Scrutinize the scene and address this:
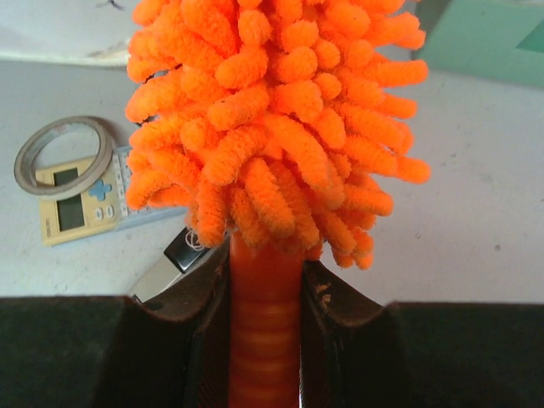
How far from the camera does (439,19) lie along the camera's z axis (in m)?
0.314

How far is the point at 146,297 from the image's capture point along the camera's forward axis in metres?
0.263

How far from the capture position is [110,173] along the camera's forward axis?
31.8 centimetres

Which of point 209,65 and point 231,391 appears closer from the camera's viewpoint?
point 209,65

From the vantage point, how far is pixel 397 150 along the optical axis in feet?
0.318

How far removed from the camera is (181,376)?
5.5 cm

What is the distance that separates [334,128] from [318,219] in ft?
0.090

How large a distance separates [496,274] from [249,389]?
30.3 cm

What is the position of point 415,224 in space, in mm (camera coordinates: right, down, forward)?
(140, 17, 325)

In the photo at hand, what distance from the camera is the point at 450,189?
1.100 feet

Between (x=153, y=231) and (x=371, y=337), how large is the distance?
1.001 ft

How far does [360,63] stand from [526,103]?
374 millimetres

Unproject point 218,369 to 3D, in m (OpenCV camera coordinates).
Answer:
(-0.013, 0.040, 0.084)

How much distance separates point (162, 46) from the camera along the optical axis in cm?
8.3

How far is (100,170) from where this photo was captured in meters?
0.310

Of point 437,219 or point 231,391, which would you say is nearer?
point 231,391

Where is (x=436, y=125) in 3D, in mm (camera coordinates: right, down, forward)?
(175, -87, 353)

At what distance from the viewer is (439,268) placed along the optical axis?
0.315 m

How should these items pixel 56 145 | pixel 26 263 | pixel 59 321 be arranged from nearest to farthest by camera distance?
1. pixel 59 321
2. pixel 26 263
3. pixel 56 145

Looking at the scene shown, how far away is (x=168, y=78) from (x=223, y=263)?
0.058 m

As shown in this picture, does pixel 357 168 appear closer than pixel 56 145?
Yes

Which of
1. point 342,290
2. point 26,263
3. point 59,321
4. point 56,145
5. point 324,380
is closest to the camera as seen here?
point 59,321

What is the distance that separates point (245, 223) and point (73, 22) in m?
0.211
